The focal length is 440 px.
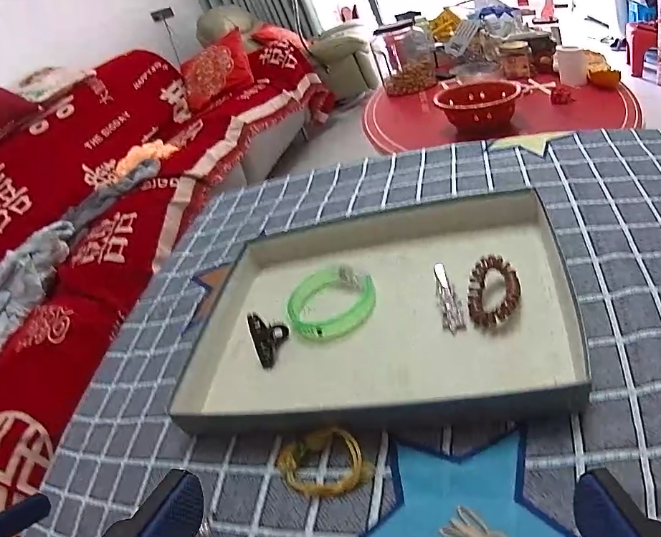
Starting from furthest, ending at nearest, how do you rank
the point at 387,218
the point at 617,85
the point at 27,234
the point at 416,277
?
the point at 27,234, the point at 617,85, the point at 387,218, the point at 416,277

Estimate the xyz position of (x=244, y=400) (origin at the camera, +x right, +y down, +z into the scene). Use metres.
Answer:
(-0.069, 0.100, 0.329)

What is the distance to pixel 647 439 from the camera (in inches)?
7.38

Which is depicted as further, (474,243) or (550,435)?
(474,243)

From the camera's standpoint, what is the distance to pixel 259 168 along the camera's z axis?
1811mm

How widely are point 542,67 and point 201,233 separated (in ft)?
3.297

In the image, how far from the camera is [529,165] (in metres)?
0.451

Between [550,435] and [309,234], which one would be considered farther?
[309,234]

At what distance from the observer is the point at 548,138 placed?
1.609 ft

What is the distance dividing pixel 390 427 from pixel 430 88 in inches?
44.80

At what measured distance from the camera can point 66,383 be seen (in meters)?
0.808

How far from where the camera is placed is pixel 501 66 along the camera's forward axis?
41.29 inches

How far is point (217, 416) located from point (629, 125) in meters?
0.876

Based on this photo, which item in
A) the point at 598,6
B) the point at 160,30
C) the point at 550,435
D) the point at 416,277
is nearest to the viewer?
the point at 550,435

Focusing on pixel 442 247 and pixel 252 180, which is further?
pixel 252 180

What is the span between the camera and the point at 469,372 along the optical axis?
272 mm

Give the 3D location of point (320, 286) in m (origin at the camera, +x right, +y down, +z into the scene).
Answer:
(-0.009, 0.016, 0.396)

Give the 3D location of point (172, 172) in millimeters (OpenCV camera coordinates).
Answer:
(-516, -326, 1358)

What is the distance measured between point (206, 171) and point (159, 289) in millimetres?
940

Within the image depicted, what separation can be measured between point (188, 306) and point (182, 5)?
3292mm

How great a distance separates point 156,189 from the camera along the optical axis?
1271mm

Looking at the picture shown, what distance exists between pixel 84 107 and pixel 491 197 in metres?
1.943

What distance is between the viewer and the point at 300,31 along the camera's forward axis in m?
3.109
